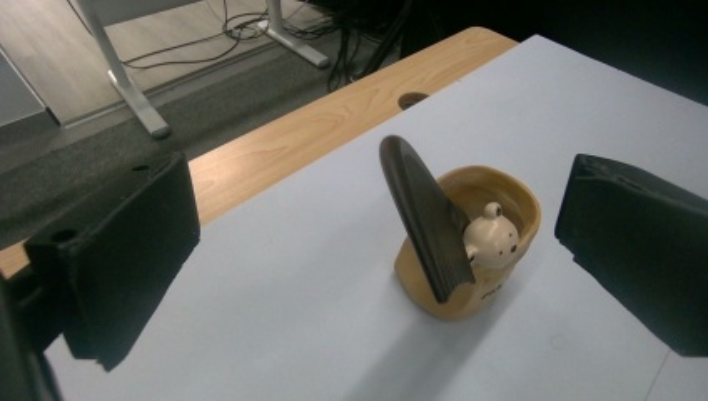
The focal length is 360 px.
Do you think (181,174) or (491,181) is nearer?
(181,174)

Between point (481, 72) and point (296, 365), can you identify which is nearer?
point (296, 365)

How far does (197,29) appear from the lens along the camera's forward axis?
1.815 meters

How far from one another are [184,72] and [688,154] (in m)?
1.690

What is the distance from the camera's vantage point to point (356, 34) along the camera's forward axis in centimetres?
182.4

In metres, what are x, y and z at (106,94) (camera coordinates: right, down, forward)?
(-0.999, -0.428, 1.447)

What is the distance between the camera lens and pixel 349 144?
36.7cm

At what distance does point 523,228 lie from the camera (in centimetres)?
23.2

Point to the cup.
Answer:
[434, 296]

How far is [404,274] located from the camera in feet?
0.824

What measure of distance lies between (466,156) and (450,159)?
19mm

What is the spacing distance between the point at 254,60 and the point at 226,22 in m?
0.417

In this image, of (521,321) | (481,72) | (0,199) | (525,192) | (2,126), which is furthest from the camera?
(2,126)

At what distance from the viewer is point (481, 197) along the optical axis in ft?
0.834

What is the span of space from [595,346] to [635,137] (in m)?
0.265

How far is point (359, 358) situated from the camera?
23.6 centimetres

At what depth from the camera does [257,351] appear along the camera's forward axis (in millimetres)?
236

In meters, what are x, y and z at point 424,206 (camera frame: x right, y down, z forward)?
(0.021, 0.002, 0.109)
